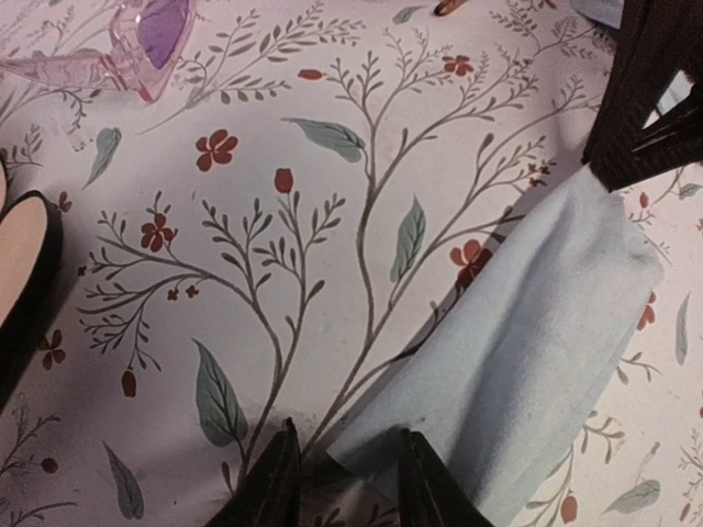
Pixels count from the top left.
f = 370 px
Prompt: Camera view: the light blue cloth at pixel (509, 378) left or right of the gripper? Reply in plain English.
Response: From what I can see, right.

